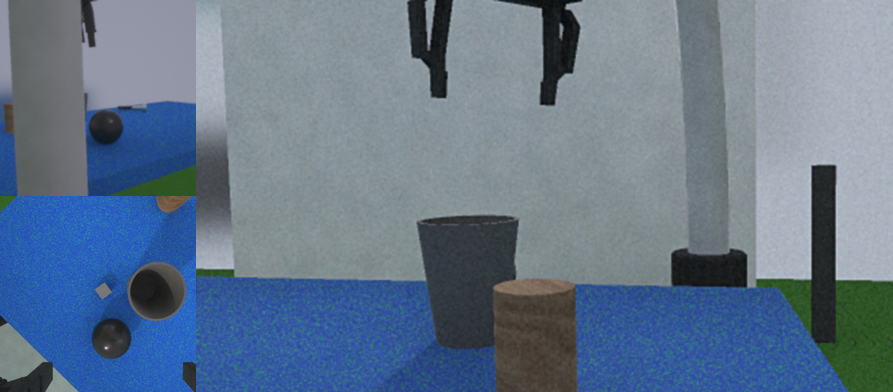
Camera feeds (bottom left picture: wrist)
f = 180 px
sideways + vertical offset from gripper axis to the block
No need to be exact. left by 1 centimeter; up by 6 centimeters
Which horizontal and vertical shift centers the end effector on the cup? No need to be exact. right by 8 centimeters; up by 6 centimeters
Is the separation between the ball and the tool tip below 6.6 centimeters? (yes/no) no
